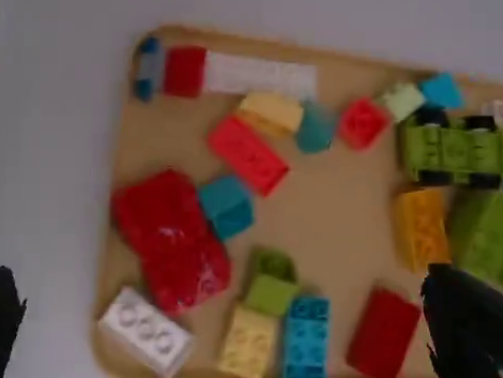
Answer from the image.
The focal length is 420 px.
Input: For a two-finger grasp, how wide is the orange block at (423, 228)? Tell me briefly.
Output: The true width of the orange block at (423, 228) is 4.0 cm.
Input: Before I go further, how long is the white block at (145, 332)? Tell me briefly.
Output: End to end, the white block at (145, 332) spans about 6.7 cm.
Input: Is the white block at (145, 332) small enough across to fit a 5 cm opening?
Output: yes
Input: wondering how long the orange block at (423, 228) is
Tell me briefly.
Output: From one end to the other, the orange block at (423, 228) is roughly 6.9 cm.
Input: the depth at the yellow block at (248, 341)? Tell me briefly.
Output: The distance from the camera to the yellow block at (248, 341) is 29.8 cm.
